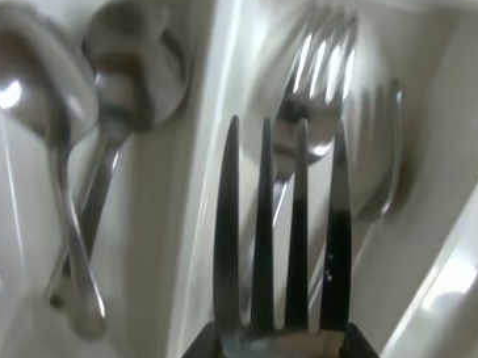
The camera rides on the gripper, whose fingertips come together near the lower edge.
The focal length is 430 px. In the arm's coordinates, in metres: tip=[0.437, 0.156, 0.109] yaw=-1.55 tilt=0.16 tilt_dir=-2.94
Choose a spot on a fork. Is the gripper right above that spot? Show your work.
Fork: pixel (290, 353)
Going straight down, the gripper lands at: (276, 342)
Error right in the image ≈ 0.003 m
Error up in the image ≈ 0.002 m
Image right, in the arm's axes = (cos(yaw), sin(yaw)) = (cos(-1.55), sin(-1.55)) = (0.021, -1.000)
Image up, in the arm's axes = (-sin(yaw), cos(yaw)) = (1.000, 0.021)
Move = error right · image right + error up · image up = 0.003 · (0.021, -1.000) + 0.002 · (1.000, 0.021) = (0.002, -0.003) m
Target = tip + move = (0.437, 0.156) + (0.002, -0.003) = (0.439, 0.153) m
Length of the move = √(0.002² + (-0.003)²) = 0.004 m
Lined up (within 0.02 m)? 0.004 < 0.02, so yes
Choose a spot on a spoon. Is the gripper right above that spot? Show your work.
Spoon: pixel (37, 74)
Going straight down, the gripper lands at: (276, 342)
Error right in the image ≈ -0.086 m
Error up in the image ≈ 0.030 m
Image right, in the arm's axes = (cos(yaw), sin(yaw)) = (cos(-1.55), sin(-1.55)) = (0.021, -1.000)
Image up, in the arm's axes = (-sin(yaw), cos(yaw)) = (1.000, 0.021)
Move = error right · image right + error up · image up = -0.086 · (0.021, -1.000) + 0.030 · (1.000, 0.021) = (0.028, 0.087) m
Target = tip + move = (0.437, 0.156) + (0.028, 0.087) = (0.465, 0.243) m
Length of the move = √(0.028² + 0.087²) = 0.091 m
Lined up (within 0.02 m)? 0.091 ≥ 0.02, so no
